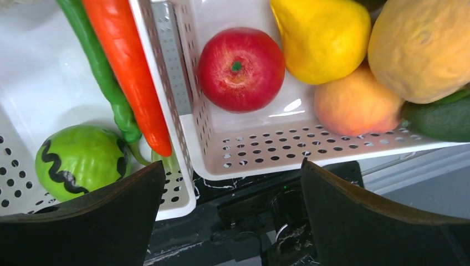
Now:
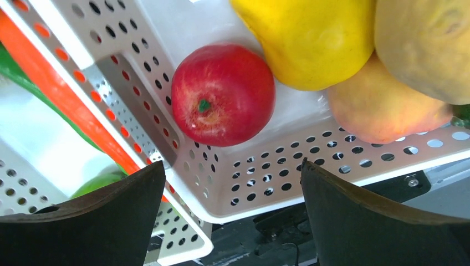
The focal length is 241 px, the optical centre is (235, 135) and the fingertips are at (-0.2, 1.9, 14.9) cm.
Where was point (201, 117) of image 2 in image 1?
[229, 77]
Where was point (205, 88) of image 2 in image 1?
[243, 53]
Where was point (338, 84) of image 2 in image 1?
[331, 83]
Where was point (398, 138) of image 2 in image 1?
[362, 132]
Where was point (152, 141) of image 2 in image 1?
[185, 84]
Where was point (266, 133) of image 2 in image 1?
[256, 121]
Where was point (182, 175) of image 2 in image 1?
[195, 124]
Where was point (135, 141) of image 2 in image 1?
[169, 80]
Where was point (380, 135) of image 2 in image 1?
[353, 126]
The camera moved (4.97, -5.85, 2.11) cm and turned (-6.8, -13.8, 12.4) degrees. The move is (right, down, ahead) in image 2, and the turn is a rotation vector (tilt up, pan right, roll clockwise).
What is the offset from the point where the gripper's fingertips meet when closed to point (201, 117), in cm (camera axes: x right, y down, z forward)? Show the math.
In image 1: (229, 77)
Lens distortion: small
With the camera's turn undone = (229, 77) rotated by (6.8, 13.8, -12.4) degrees = (272, 41)
Parallax in y = 41 - 117 = -76 px
Pixels from centre = 41 - 135 = -94 px
Depth = (focal length * move down - pixels from centre * move ahead) / parallax = (241 * (-5.85) - (-94) * 2.11) / (-76) = (-1409.85 - (-198.34)) / (-76) = -1211.51 / (-76) = 15.9 cm
Right of the camera = (x - centre x) * depth / focal length = (201 - 235) * 15.9 / 241 = -2.2 cm
Down from the camera = (y - centre y) * depth / focal length = (117 - 135) * 15.9 / 241 = -1.2 cm
Offset = (right, down, depth) - fingertips = (-2.2, -1.2, 15.9) - (-0.2, 1.9, 14.9) = (-2.0, -3.1, 1.0) cm
Would the fingertips close on that exact spot? no
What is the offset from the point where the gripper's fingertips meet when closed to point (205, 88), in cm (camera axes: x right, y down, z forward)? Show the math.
In image 1: (243, 53)
Lens distortion: small
With the camera's turn undone = (243, 53) rotated by (6.8, 13.8, -12.4) degrees = (281, 10)
Parallax in y = 10 - 88 = -78 px
Pixels from centre = 10 - 135 = -125 px
Depth = (focal length * move down - pixels from centre * move ahead) / parallax = (241 * (-5.85) - (-125) * 2.11) / (-78) = (-1409.85 - (-263.75)) / (-78) = -1146.1 / (-78) = 14.7 cm
Right of the camera = (x - centre x) * depth / focal length = (205 - 235) * 14.7 / 241 = -1.8 cm
Down from the camera = (y - centre y) * depth / focal length = (88 - 135) * 14.7 / 241 = -2.9 cm
Offset = (right, down, depth) - fingertips = (-1.8, -2.9, 14.7) - (-0.2, 1.9, 14.9) = (-1.6, -4.8, -0.2) cm
Would the fingertips close on that exact spot? no
